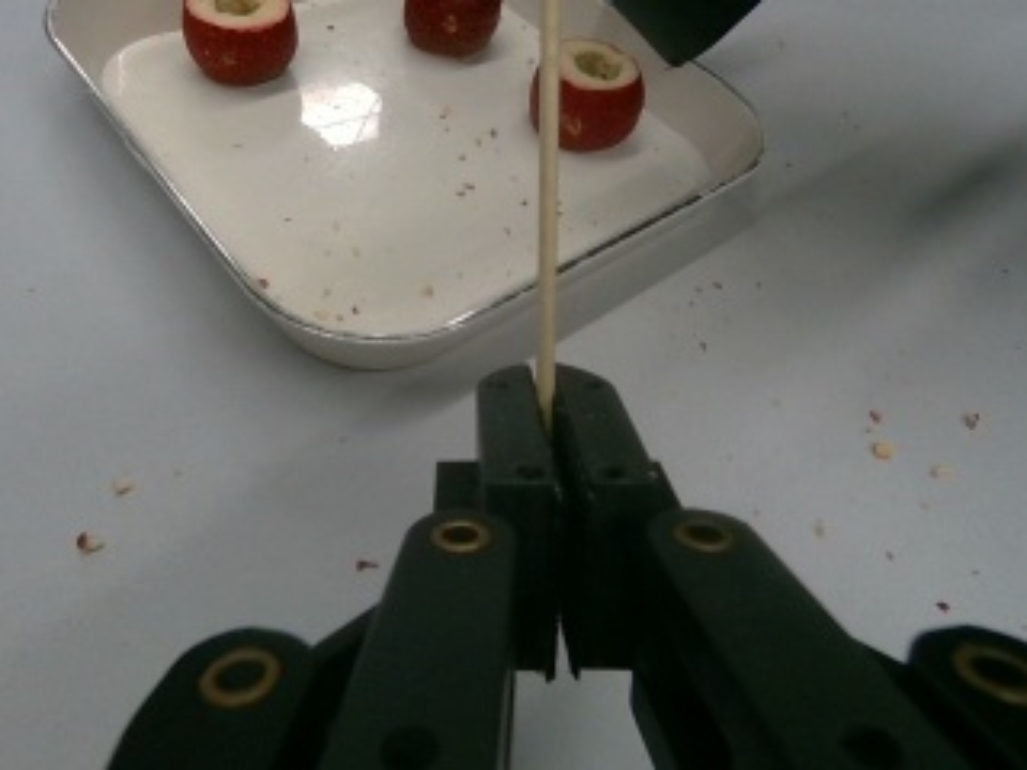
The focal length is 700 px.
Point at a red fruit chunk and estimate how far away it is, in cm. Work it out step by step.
Pixel: (242, 36)
Edge pixels: (187, 43), (296, 43)
Size in pixels = 296 - 187 = 109 px
Physical size ≈ 2.8 cm
Depth = focal length * physical size / size in pixels = 700 * 2.8 / 109 = 18.0 cm
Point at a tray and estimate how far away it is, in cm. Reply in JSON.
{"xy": [345, 171], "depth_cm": 17.6}
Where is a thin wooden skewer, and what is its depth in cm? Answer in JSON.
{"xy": [543, 393], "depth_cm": 9.4}
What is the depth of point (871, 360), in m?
0.170
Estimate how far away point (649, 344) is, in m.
0.162
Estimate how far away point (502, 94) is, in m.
0.206
